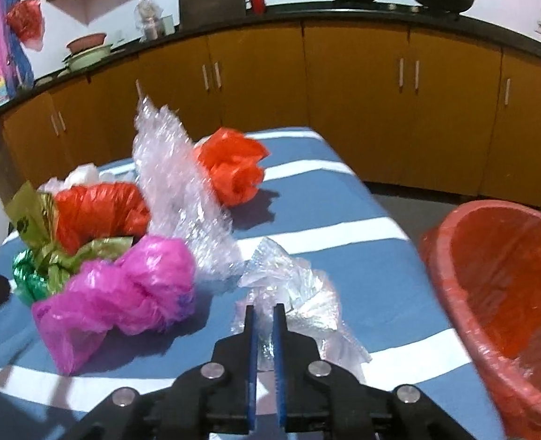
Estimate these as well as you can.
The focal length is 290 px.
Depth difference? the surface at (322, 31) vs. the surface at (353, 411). ~79.9 cm.
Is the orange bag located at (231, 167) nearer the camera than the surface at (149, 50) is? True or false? True.
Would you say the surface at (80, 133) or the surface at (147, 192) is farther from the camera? The surface at (80, 133).
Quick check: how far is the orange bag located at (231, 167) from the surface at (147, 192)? ~7.9 cm.
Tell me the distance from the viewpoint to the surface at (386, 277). ~20.9 cm.
